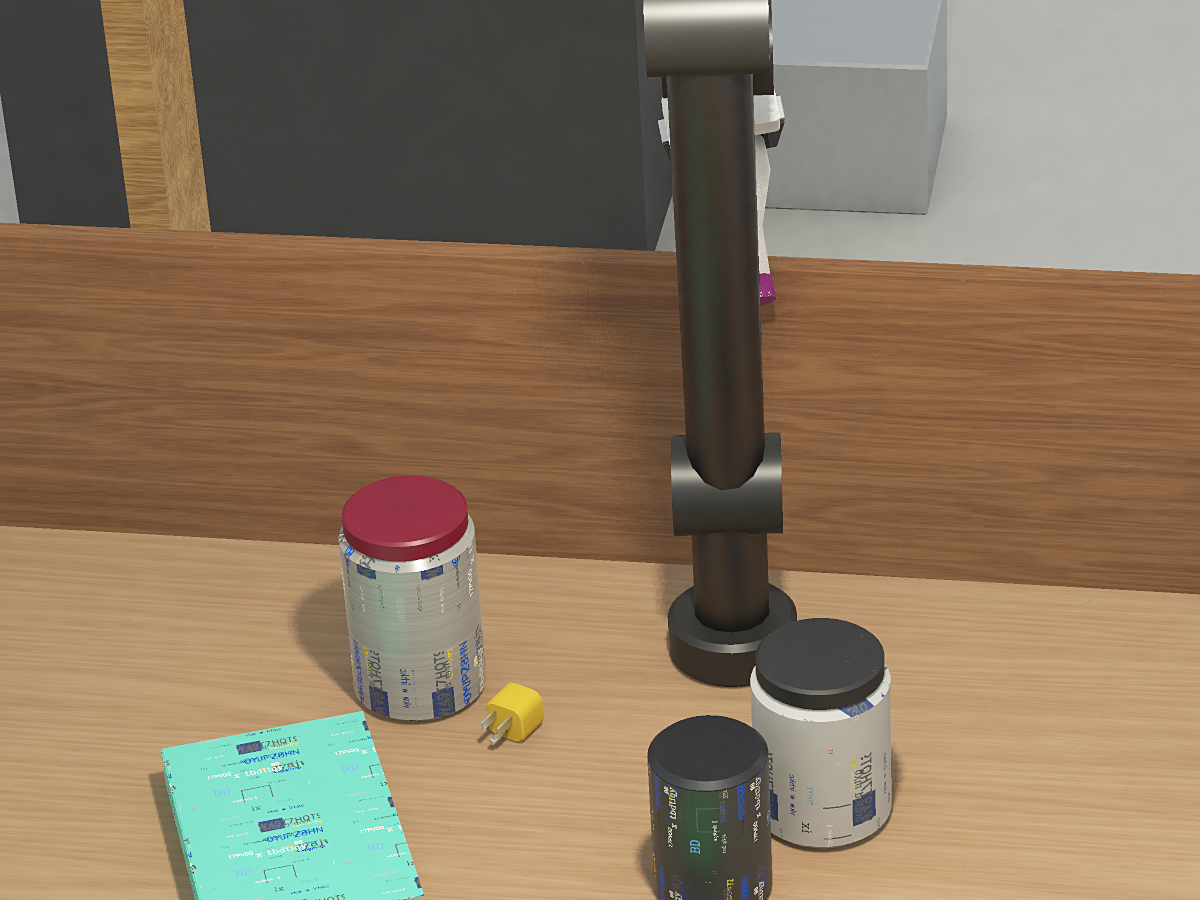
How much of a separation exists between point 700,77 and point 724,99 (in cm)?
2.3

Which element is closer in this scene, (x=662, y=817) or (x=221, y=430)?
(x=662, y=817)

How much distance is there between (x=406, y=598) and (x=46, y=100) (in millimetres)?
2320

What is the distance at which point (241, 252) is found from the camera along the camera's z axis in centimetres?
281.9

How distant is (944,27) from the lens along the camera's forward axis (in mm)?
4871

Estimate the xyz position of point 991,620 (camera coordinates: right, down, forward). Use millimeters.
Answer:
(268, 117, 2625)

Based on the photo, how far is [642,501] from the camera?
288.1 cm

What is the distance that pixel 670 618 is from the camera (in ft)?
8.496

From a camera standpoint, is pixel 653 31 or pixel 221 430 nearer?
pixel 653 31

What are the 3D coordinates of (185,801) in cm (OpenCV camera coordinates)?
(-26.5, 22.5, 245.4)

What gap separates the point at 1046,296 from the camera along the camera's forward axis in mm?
2724

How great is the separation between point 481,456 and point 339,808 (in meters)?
0.502

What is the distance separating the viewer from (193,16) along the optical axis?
4590 mm

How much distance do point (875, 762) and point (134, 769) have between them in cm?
49.8

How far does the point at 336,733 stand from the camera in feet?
8.221

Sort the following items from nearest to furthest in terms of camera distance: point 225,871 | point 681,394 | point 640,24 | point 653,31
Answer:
point 653,31
point 225,871
point 681,394
point 640,24

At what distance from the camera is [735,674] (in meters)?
2.566
